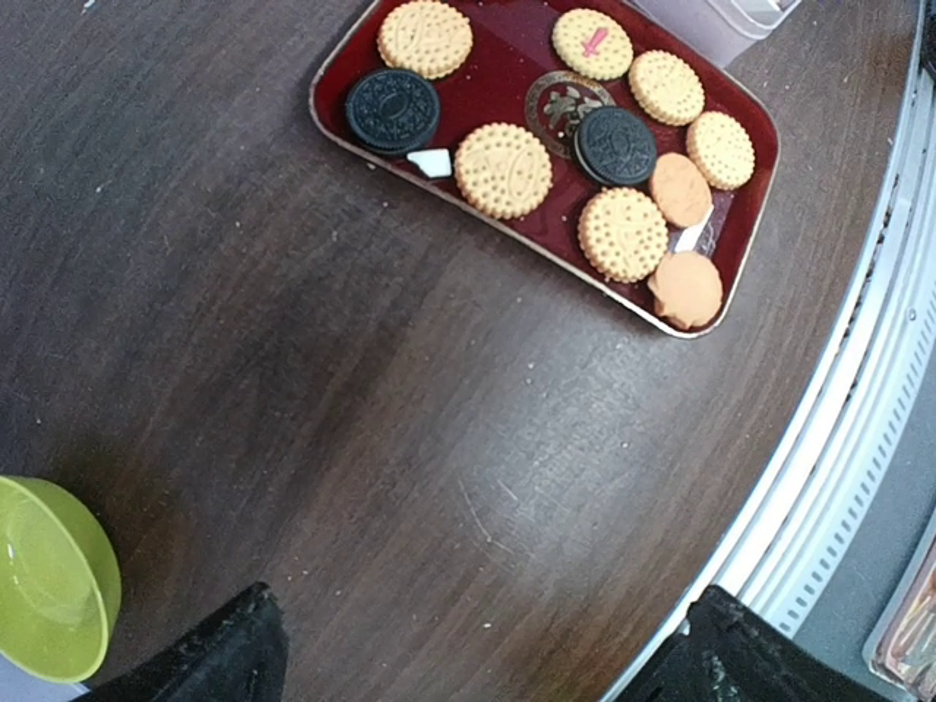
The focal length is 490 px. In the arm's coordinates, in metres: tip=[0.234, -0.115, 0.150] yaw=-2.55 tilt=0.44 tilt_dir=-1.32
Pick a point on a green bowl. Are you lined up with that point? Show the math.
Green bowl: pixel (79, 603)
Spot straight below the gripper: (439, 471)
Gap right in the image ≈ -0.208 m
Gap up in the image ≈ -0.082 m
Image right, in the arm's axes = (cos(yaw), sin(yaw)) = (cos(-2.55), sin(-2.55)) = (-0.830, -0.558)
Image up, in the arm's axes = (-sin(yaw), cos(yaw)) = (0.558, -0.830)
Move = gap right × image right + gap up × image up = -0.208 × (-0.830, -0.558) + (-0.082) × (0.558, -0.830) = (0.127, 0.184) m
New position = tip + move = (0.234, -0.115) + (0.127, 0.184) = (0.361, 0.069) m
Length of the move = √(0.127² + 0.184²) = 0.224 m
Lined up (within 0.02 m)? 0.224 ≥ 0.02, so no
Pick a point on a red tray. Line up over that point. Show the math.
Red tray: pixel (512, 76)
Spot straight below the gripper: (439, 471)
Gap right in the image ≈ 0.034 m
Gap up in the image ≈ 0.205 m
Image right, in the arm's axes = (cos(yaw), sin(yaw)) = (cos(-2.55), sin(-2.55)) = (-0.830, -0.558)
Image up, in the arm's axes = (-sin(yaw), cos(yaw)) = (0.558, -0.830)
Move = gap right × image right + gap up × image up = 0.034 × (-0.830, -0.558) + 0.205 × (0.558, -0.830) = (0.086, -0.189) m
New position = tip + move = (0.234, -0.115) + (0.086, -0.189) = (0.320, -0.304) m
Length of the move = √(0.086² + (-0.189)²) = 0.208 m
Lined up to begin with (within 0.02 m)? 0.208 ≥ 0.02, so no
